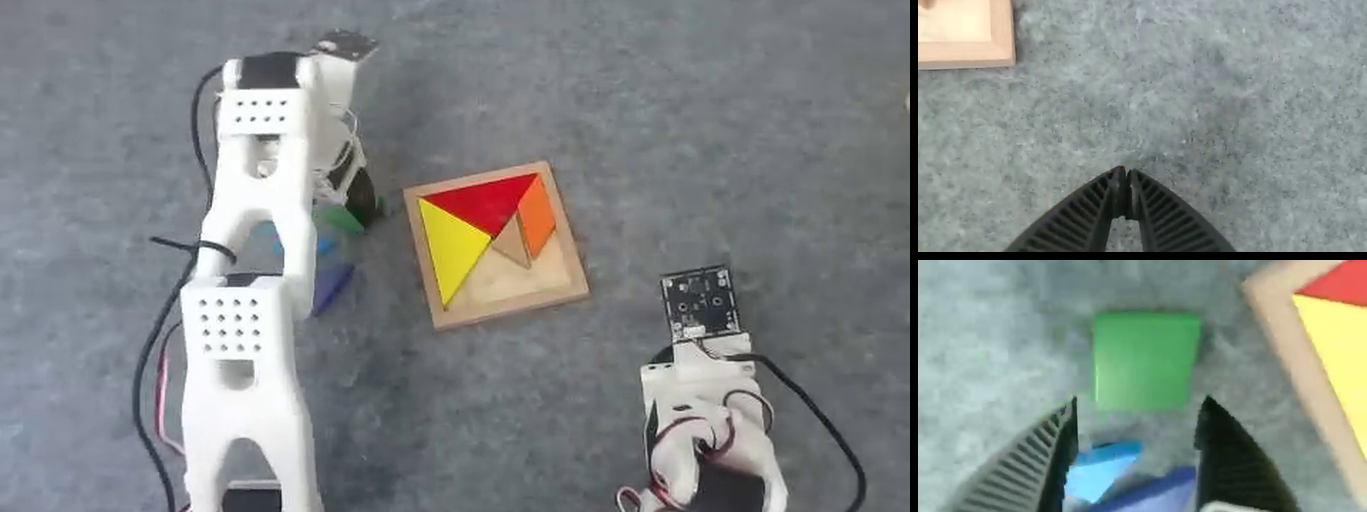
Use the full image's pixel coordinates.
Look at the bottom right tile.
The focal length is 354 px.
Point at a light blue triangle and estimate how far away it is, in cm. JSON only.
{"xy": [1101, 469], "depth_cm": 14.3}
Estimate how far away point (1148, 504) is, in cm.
15.2
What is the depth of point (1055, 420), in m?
0.12
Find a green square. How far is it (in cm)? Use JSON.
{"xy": [1146, 359], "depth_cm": 12.4}
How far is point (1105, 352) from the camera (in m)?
0.12
